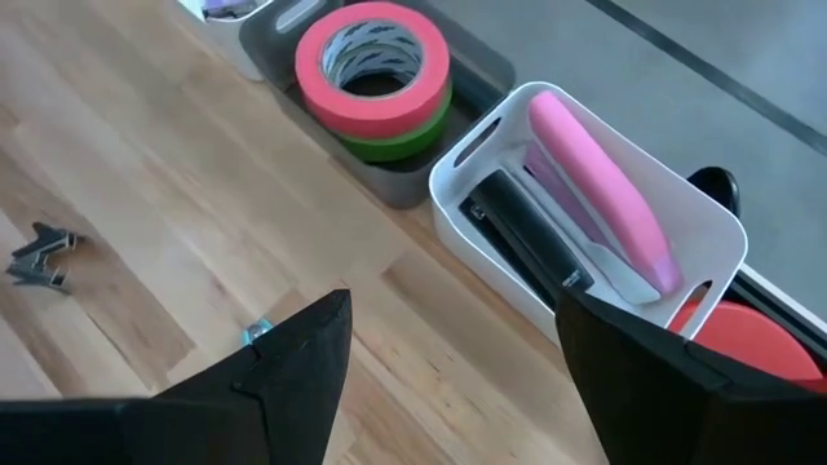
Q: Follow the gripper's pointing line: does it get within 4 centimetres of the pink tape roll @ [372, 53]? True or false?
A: false
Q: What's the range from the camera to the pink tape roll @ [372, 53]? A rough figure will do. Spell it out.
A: thirty-seven centimetres
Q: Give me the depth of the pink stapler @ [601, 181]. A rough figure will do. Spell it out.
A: thirty centimetres
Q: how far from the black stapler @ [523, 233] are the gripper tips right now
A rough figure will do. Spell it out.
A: twenty-two centimetres
